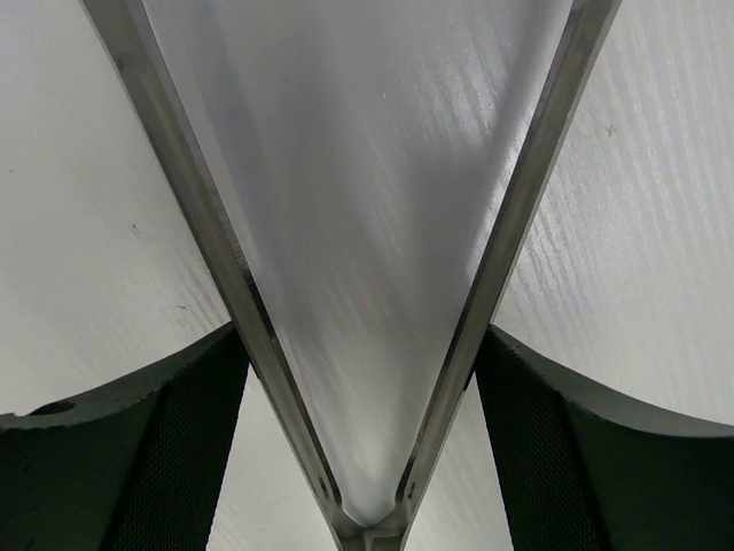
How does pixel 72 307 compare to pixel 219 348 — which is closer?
pixel 219 348

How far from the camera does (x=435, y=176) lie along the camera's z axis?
5.23 inches

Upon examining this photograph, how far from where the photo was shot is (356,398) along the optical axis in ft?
0.54

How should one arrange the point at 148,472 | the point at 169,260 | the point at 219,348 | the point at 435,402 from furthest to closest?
the point at 435,402
the point at 169,260
the point at 219,348
the point at 148,472

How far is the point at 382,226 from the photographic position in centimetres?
13.9

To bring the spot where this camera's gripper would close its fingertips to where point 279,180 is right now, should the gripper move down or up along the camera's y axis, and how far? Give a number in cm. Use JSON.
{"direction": "up", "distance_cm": 4.6}

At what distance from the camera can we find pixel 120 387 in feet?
0.28

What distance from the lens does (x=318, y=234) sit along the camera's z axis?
14.0 cm

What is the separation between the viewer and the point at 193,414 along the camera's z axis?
0.10 metres

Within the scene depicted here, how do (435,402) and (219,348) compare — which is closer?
(219,348)

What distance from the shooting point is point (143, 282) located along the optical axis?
5.79 inches

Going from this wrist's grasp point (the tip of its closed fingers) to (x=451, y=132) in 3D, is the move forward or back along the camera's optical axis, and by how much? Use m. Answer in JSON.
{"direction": "back", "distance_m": 0.021}

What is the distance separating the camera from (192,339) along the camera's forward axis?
15.5 cm

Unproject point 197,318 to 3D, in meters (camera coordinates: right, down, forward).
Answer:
(-0.058, 0.015, 0.152)

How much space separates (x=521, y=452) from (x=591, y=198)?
0.258 ft

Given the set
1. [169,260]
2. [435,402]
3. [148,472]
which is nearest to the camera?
[148,472]

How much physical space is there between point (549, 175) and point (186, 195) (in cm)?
10.9

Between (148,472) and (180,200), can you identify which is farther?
(180,200)

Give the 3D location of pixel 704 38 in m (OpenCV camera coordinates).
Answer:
(0.089, -0.063, 0.118)

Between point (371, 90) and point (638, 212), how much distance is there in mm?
89

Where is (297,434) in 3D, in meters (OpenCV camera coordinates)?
(-0.027, 0.061, 0.171)

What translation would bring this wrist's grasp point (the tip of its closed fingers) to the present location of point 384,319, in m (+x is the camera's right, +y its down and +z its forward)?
(0.008, -0.003, 0.002)

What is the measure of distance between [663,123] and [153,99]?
0.14 m

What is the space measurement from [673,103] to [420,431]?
13.4cm

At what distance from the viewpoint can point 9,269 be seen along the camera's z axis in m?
0.15

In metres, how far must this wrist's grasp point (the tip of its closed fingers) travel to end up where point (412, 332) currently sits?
0.02

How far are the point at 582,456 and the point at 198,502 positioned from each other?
0.09 meters
